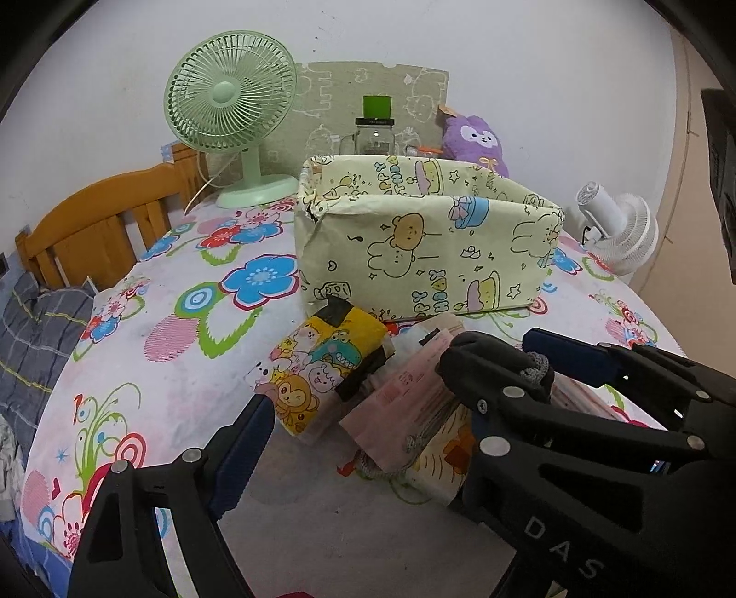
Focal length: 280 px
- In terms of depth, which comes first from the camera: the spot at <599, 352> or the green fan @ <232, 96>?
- the spot at <599, 352>
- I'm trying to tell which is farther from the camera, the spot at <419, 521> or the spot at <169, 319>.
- the spot at <169, 319>
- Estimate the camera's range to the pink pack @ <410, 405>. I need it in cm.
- 13.9 cm
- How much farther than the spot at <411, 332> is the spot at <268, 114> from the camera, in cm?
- 13.8 cm
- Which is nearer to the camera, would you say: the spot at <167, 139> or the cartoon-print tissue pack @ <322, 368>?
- the cartoon-print tissue pack @ <322, 368>
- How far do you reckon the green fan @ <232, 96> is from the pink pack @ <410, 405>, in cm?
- 44.1 cm
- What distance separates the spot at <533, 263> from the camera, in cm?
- 19.5 cm
